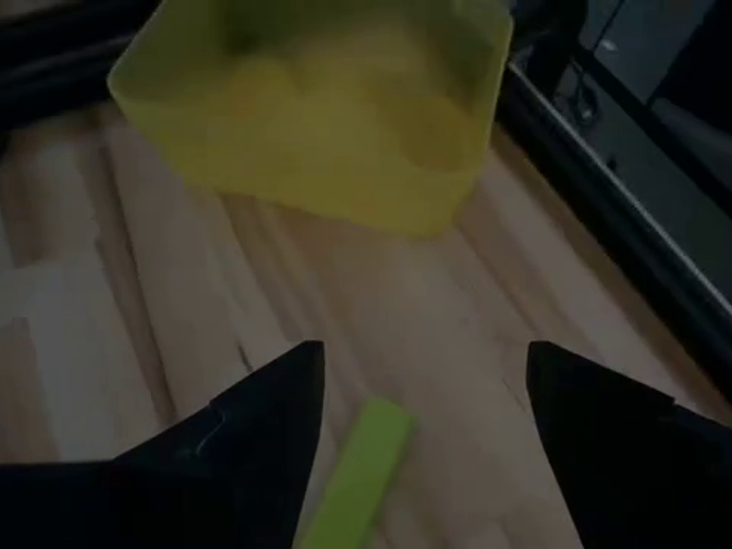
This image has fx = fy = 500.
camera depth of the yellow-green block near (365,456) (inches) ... 8.5
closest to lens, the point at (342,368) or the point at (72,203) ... point at (342,368)
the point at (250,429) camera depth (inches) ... 2.6
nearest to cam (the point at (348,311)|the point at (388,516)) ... point at (388,516)
